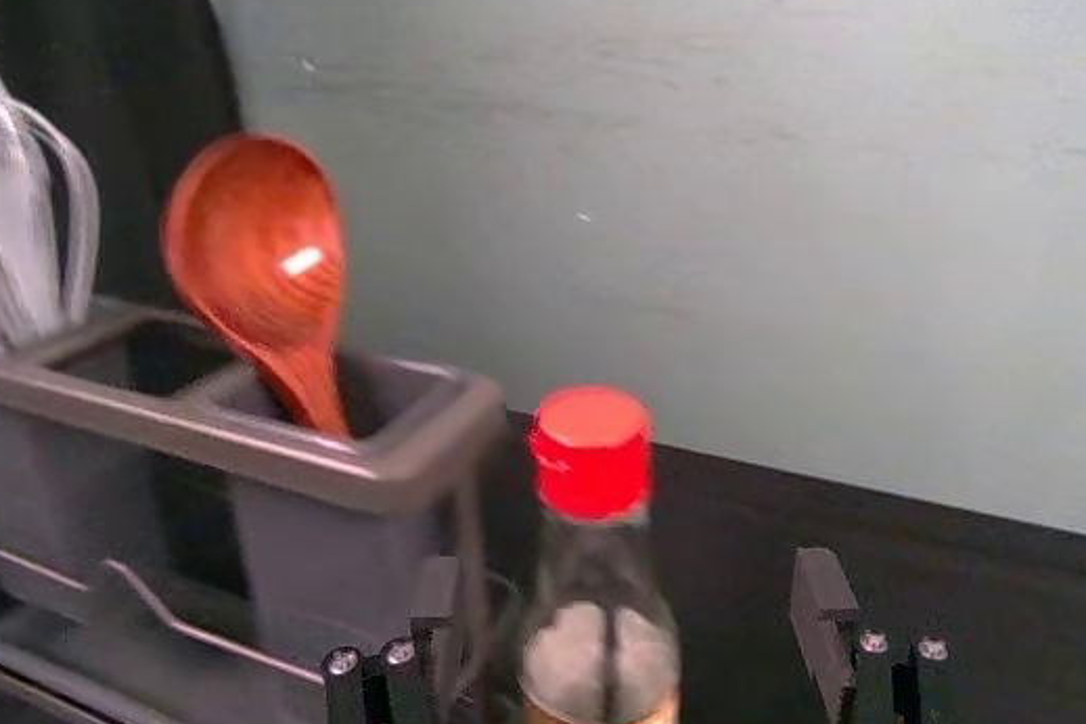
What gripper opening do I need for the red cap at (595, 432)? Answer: I'd say 3.0 centimetres.
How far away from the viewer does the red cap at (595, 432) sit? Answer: Looks like 20.7 centimetres.
